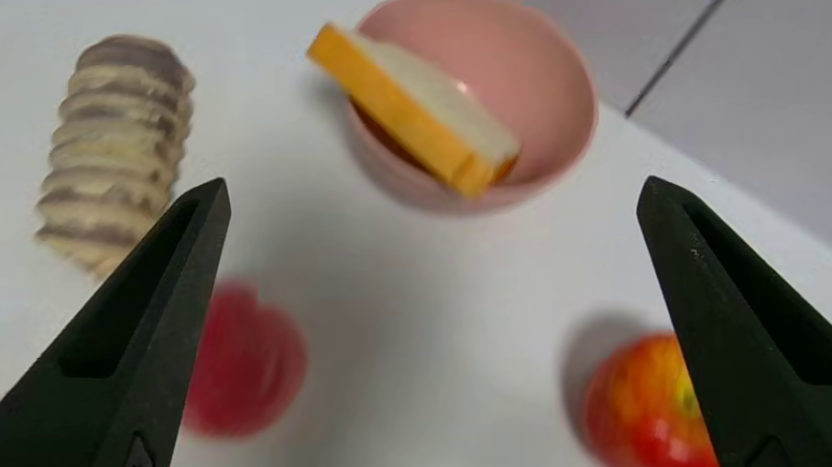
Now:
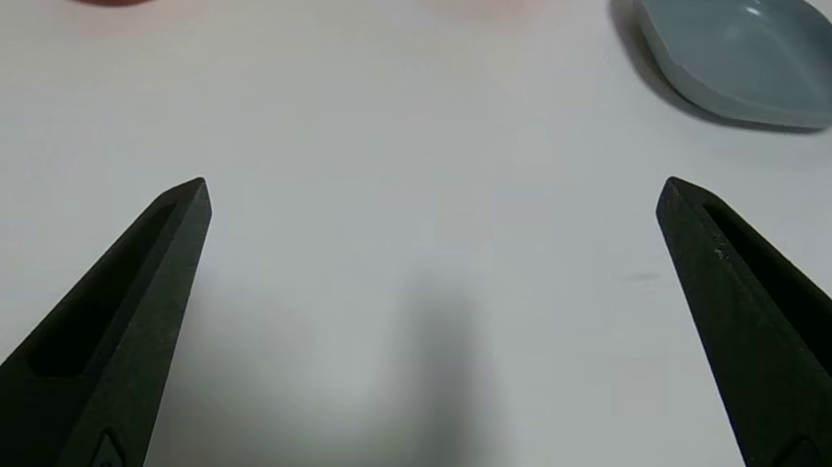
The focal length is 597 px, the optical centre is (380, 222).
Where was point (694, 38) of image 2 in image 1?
out of view
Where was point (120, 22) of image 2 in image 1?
[220, 453]
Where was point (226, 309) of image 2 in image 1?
out of view
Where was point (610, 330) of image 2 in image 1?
out of view
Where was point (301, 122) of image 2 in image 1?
out of view
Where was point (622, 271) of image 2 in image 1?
out of view
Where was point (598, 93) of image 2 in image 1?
out of view
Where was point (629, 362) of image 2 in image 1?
out of view
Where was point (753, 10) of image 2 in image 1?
out of view
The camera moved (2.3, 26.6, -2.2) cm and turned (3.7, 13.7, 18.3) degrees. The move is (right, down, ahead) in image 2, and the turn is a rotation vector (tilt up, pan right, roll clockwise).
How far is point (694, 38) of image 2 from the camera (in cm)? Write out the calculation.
Match in image 1: out of view, so can't triangulate
Depth ≈ 37.0 cm
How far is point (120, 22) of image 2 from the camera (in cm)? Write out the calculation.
Match in image 1: (220, 453)
Lens distortion: small
Corrected for the turn = (220, 453) rotated by (-3.7, -13.7, -18.3) degrees = (149, 588)
Shift in y = 588 − 22 = 566 px
Pixels from centre = 588 − 222 = 366 px
Depth = (focal length × move down − pixels from centre × move ahead) ÷ shift = (597 × 26.6 − 366 × (-2.2)) ÷ 566 = (15880.2 − (-805.2)) ÷ 566 = 16685.4 ÷ 566 = 29.5 cm
